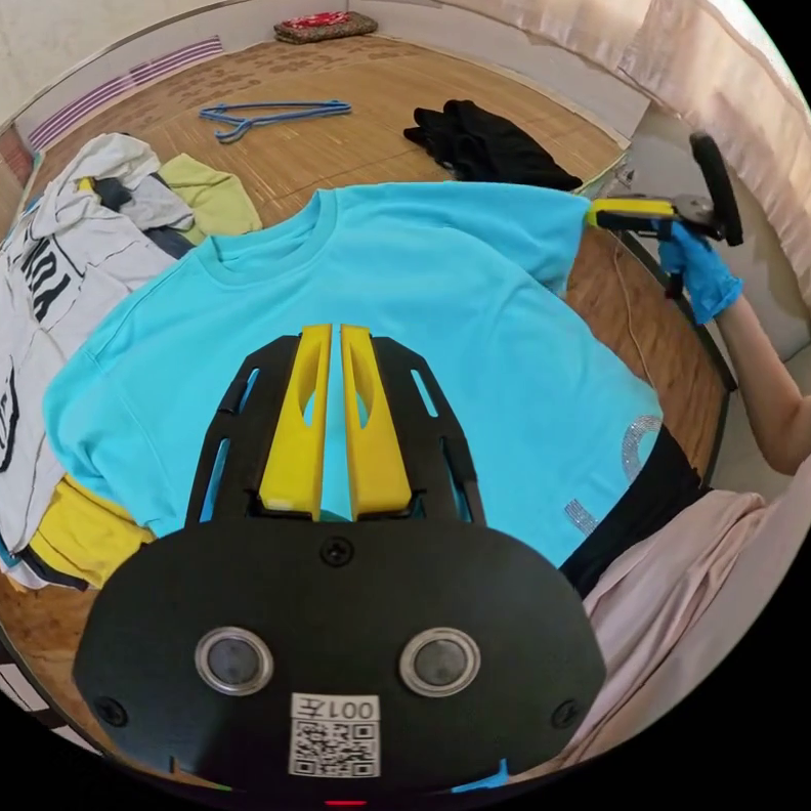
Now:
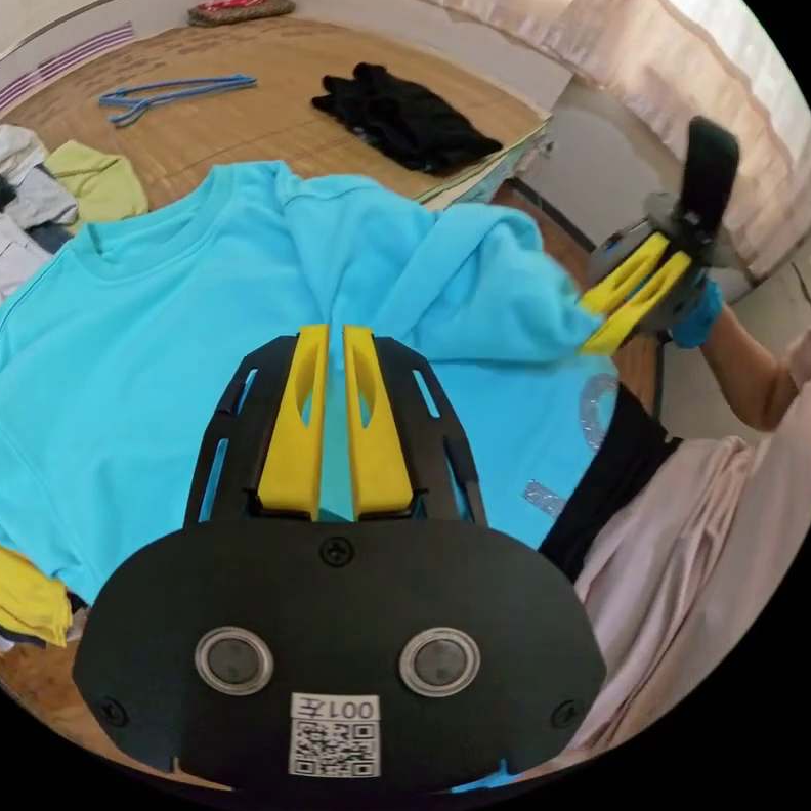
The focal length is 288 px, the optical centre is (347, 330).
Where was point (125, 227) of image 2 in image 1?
[243, 241]
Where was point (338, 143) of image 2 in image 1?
[430, 177]
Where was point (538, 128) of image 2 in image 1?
[618, 159]
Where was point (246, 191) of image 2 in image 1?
[350, 216]
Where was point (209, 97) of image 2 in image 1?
[308, 122]
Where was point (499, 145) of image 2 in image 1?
[579, 181]
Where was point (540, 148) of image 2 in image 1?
[620, 178]
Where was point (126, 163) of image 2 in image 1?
[236, 180]
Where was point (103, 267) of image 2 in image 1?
[225, 274]
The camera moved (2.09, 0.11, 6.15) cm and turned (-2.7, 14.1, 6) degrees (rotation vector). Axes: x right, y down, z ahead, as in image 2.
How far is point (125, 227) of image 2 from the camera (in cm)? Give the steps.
In image 1: (243, 241)
Lens distortion: too large to triangulate
Depth by eye ≈ 29.8 cm
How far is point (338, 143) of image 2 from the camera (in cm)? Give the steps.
In image 1: (430, 177)
Lens distortion: too large to triangulate
Depth by eye ≈ 49.6 cm
